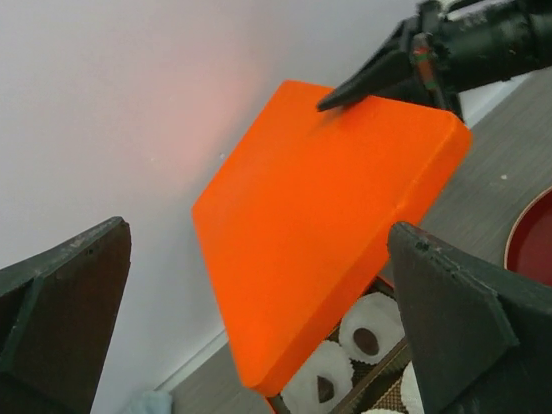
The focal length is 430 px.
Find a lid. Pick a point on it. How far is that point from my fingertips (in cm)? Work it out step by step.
Where the fingertips would meet: pixel (257, 228), depth ~ 14.9 cm
Lid: pixel (328, 174), depth ~ 31.1 cm
Ahead = object depth - fingertip depth = 31.1 - 14.9 = 16.2 cm
Right of the fingertips ~ 4.8 cm
Down from the fingertips ~ -1.9 cm
Distance = sqrt(ahead**2 + right**2 + down**2) = sqrt(16.2**2 + 4.8**2 + (-1.9)**2) = 17.0 cm
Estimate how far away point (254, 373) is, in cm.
24.7
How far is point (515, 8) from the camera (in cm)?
29.9
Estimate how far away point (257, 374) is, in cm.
24.6
